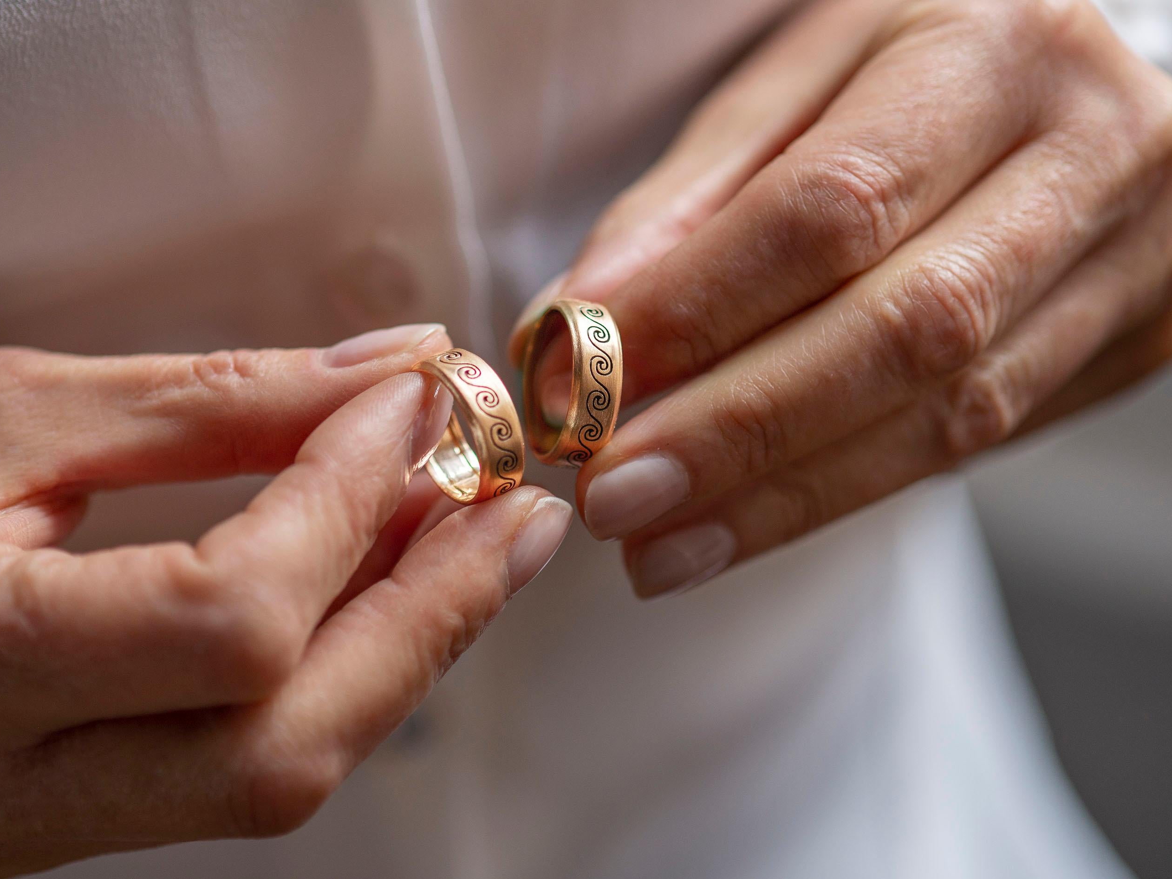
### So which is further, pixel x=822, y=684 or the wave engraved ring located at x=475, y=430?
pixel x=822, y=684

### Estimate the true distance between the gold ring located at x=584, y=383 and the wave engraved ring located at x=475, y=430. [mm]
approximately 16 millimetres

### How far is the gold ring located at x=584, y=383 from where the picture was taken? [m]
approximately 0.165 metres

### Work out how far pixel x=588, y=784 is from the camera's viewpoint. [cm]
approximately 23.1 centimetres

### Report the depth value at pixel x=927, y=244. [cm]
approximately 17.1 centimetres

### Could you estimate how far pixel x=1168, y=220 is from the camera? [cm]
approximately 19.9 centimetres

